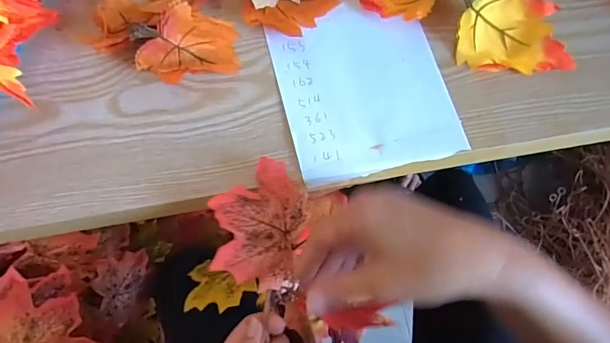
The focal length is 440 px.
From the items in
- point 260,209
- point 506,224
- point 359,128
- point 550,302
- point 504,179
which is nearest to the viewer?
point 550,302

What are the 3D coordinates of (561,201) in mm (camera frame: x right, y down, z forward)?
(591, 69, 957)

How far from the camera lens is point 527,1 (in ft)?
1.186

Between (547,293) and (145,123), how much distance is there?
1.059 ft

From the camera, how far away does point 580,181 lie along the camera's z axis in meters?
0.961

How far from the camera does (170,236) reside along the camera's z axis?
617 millimetres

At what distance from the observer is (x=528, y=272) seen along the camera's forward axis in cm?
24.0

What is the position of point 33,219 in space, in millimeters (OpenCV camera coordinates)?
(-203, 36, 347)

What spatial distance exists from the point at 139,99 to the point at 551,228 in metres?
0.934

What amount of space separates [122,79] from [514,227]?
2.992 feet

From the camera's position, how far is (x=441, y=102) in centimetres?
36.3

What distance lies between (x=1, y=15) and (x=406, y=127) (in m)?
0.329

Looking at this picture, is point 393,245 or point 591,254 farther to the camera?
point 591,254

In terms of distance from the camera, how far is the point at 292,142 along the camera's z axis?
14.06 inches

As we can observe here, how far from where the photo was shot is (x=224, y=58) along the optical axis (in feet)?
1.270

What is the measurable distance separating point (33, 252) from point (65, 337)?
0.089 metres

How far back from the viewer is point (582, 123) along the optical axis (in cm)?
34.6

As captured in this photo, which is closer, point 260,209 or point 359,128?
point 260,209

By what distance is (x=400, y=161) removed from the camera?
0.347 m

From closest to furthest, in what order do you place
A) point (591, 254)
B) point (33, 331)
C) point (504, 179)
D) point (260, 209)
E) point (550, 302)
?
point (550, 302) < point (260, 209) < point (33, 331) < point (591, 254) < point (504, 179)

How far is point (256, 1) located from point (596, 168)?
3.027 feet

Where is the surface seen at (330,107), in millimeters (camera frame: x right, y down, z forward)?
(22, -54, 368)

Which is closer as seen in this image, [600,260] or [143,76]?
[143,76]
